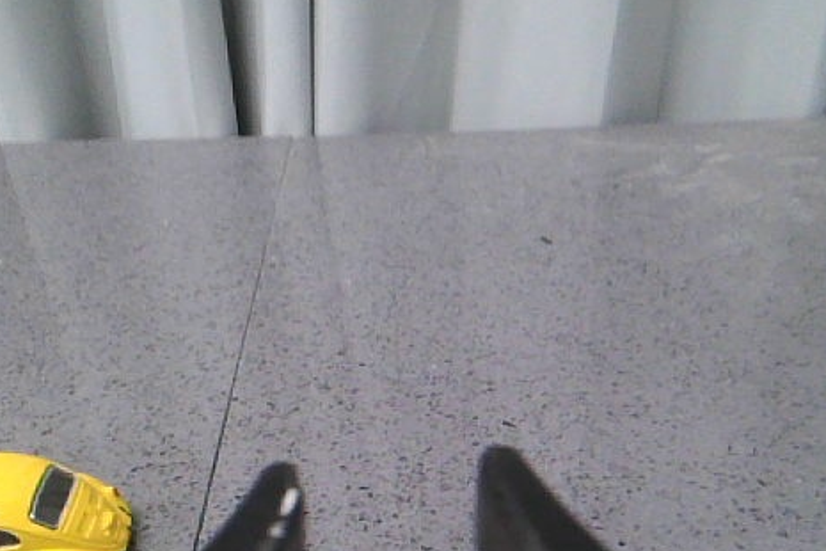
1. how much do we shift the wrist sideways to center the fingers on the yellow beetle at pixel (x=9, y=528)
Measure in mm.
126 mm left
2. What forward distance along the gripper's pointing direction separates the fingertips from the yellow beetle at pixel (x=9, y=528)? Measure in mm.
143 mm
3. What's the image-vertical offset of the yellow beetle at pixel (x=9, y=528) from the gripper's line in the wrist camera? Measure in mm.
106 mm down
